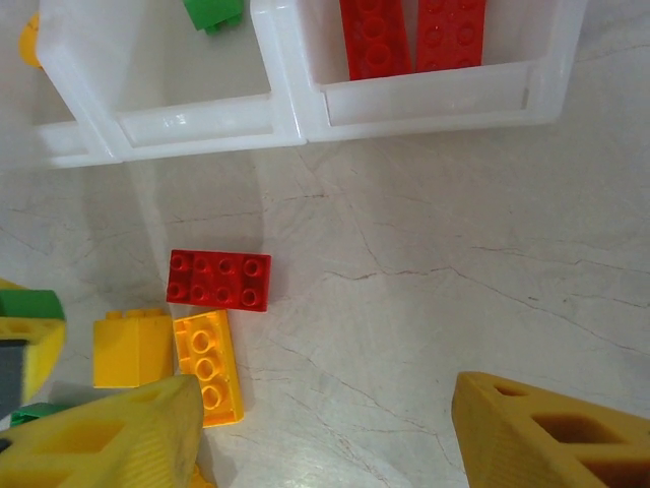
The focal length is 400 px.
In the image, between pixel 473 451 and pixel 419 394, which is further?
pixel 419 394

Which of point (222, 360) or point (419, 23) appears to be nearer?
point (419, 23)

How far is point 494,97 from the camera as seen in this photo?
0.584ft

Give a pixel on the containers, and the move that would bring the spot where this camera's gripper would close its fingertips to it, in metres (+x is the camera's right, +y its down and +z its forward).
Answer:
(203, 127), offset (-0.065, -0.099, 0.125)

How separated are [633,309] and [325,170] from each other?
0.17 m

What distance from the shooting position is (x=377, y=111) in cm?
19.2

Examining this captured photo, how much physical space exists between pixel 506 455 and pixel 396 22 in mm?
208

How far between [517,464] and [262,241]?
19.4cm

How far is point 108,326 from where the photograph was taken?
230 millimetres

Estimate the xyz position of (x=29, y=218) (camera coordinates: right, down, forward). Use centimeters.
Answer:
(-21.9, -2.1, 29.8)

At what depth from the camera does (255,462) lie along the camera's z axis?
229mm

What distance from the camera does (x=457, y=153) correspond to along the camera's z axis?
21.7 centimetres

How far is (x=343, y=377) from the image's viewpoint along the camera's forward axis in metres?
0.22

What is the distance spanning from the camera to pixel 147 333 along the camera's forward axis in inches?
9.10

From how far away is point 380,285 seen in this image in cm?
22.1

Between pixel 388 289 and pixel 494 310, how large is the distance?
55 mm

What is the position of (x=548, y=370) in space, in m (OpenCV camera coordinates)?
(0.112, 0.061, 0.193)

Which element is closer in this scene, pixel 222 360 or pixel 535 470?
pixel 535 470
